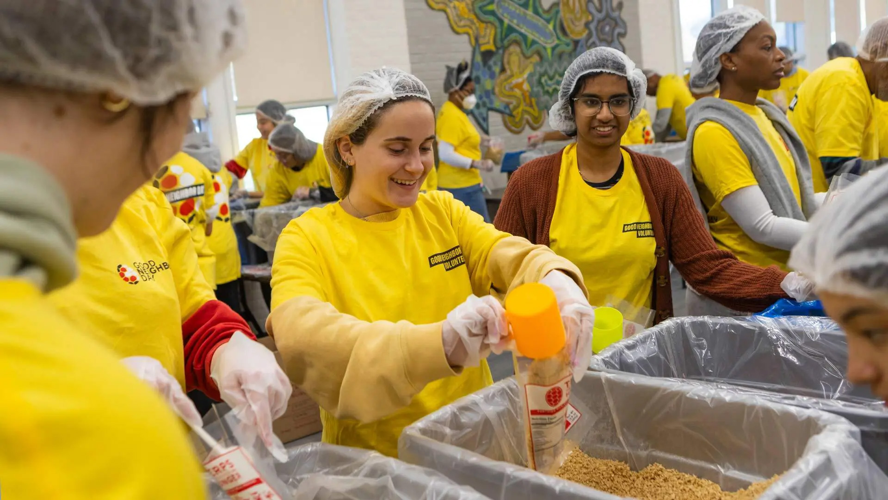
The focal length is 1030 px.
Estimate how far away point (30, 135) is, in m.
0.95
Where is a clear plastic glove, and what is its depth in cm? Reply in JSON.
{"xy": [251, 384], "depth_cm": 142.9}
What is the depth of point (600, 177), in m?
2.23
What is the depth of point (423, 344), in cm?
142.6
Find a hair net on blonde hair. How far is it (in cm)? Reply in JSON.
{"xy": [362, 110], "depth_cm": 174.3}
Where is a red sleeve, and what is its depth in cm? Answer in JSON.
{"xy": [208, 341], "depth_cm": 159.2}
